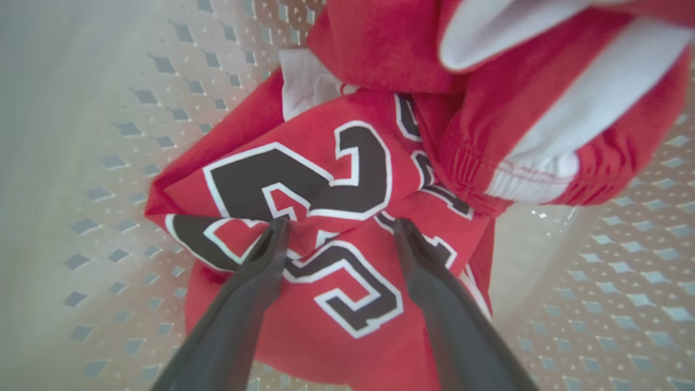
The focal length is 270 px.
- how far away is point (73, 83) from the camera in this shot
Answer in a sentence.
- It's 2.7in away.
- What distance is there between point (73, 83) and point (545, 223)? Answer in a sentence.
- I get 9.5in.
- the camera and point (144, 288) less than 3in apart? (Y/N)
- N
